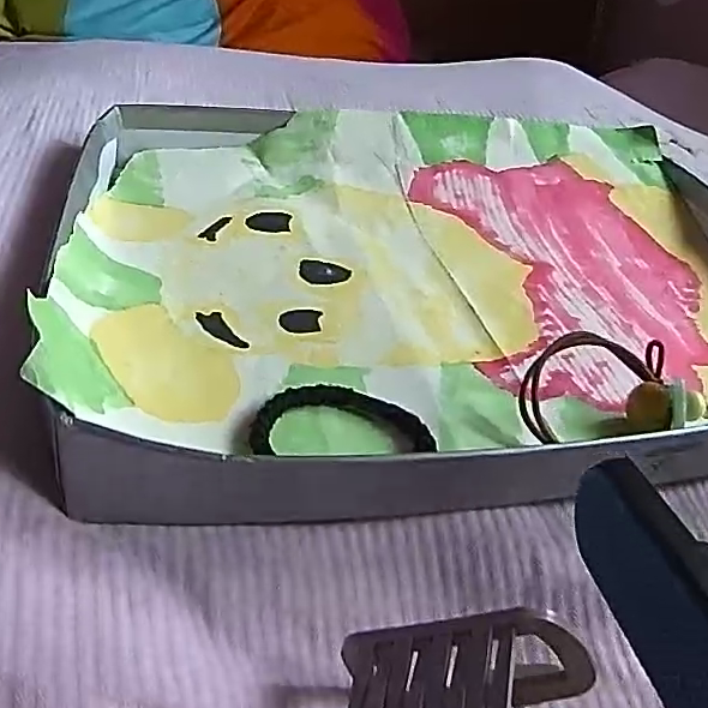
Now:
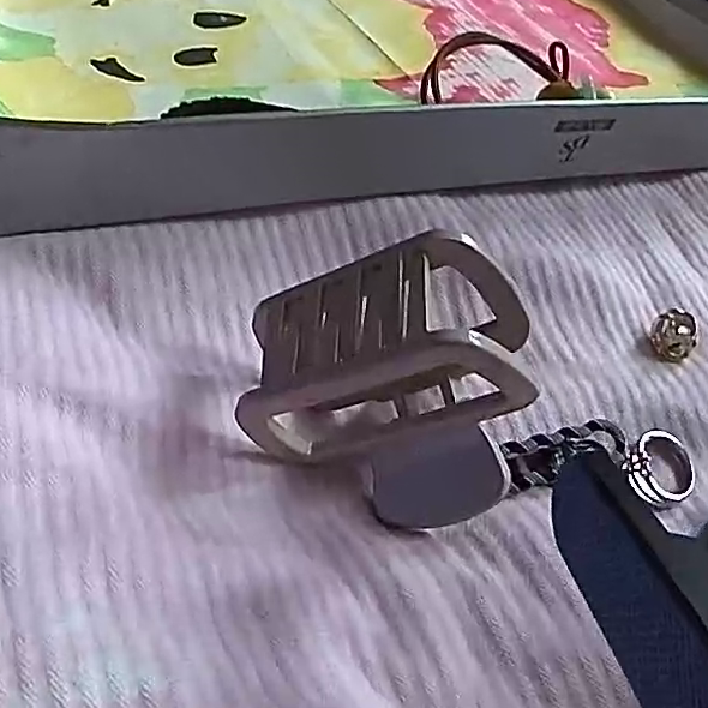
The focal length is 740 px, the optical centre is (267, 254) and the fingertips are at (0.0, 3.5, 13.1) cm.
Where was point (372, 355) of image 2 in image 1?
out of view
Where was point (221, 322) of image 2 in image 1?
[309, 632]
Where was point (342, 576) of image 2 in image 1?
out of view
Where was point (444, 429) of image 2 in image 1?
out of view
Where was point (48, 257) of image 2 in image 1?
[151, 557]
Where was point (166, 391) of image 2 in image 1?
[254, 705]
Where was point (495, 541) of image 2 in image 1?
out of view
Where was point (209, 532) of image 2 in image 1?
out of view
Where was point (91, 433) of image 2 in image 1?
out of view
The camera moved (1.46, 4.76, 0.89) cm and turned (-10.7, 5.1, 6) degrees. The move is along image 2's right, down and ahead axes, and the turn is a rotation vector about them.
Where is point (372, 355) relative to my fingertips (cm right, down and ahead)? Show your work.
In image 1: out of view, so can't triangulate
Estimated depth: about 13.5 cm
Right of the camera = (x - centre x) * depth / focal length = (372 - 267) * 13.5 / 740 = 1.9 cm
Down from the camera = (y - centre y) * depth / focal length = (355 - 254) * 13.5 / 740 = 1.8 cm
From the fingertips = (right, down, depth) - fingertips = (1.9, 1.8, 13.5) - (0.0, 3.5, 13.1) = (1.9, -1.7, 0.4) cm
Is that point where the fingertips would close? maybe
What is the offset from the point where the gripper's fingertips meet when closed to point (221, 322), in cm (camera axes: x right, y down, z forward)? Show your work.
In image 1: (309, 632)
Lens distortion: too large to triangulate
Estimated depth: about 18.4 cm
Right of the camera = (x - centre x) * depth / focal length = (221 - 267) * 18.4 / 740 = -1.1 cm
Down from the camera = (y - centre y) * depth / focal length = (322 - 254) * 18.4 / 740 = 1.7 cm
From the fingertips = (right, down, depth) - fingertips = (-1.1, 1.7, 18.4) - (0.0, 3.5, 13.1) = (-1.1, -1.8, 5.3) cm
Is that point where the fingertips would close? no
